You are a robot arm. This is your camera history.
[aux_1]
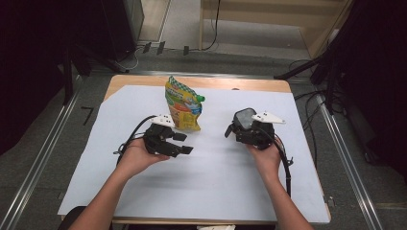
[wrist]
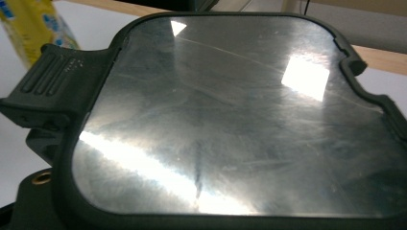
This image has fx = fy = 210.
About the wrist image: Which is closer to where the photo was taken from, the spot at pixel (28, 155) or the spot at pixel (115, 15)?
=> The spot at pixel (28, 155).
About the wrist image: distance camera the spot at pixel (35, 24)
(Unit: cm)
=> 15.4 centimeters.
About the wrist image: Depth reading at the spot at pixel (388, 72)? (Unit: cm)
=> 24.2 centimeters.
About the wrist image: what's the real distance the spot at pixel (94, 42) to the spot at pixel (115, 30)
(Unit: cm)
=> 4.3 centimeters.
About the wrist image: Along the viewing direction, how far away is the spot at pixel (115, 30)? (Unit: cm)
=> 33.8 centimeters.
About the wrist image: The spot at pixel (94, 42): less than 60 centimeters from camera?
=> Yes.
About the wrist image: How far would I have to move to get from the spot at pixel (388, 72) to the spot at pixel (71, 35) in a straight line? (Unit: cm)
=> 34.0 centimeters.
